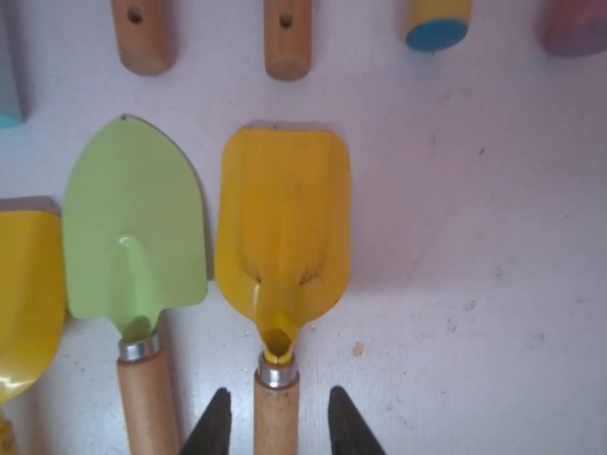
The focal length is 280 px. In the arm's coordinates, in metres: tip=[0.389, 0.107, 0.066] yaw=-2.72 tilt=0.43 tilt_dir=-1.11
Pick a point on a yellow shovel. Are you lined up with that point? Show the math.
Yellow shovel: at (283, 222)
Where the gripper would land: (282, 366)
Gap right in the image ≈ 0.001 m
Gap up in the image ≈ 0.060 m
Image right, in the arm's axes = (cos(yaw), sin(yaw)) = (cos(-2.72), sin(-2.72)) = (-0.912, -0.409)
Image up, in the arm's axes = (-sin(yaw), cos(yaw)) = (0.409, -0.912)
Move = gap right × image right + gap up × image up = 0.001 × (-0.912, -0.409) + 0.060 × (0.409, -0.912) = (0.024, -0.055) m
New position = tip + move = (0.389, 0.107) + (0.024, -0.055) = (0.413, 0.052) m
Distance to move = √(0.024² + (-0.055)²) = 0.060 m
Lined up (within 0.02 m)? 0.060 ≥ 0.02, so no
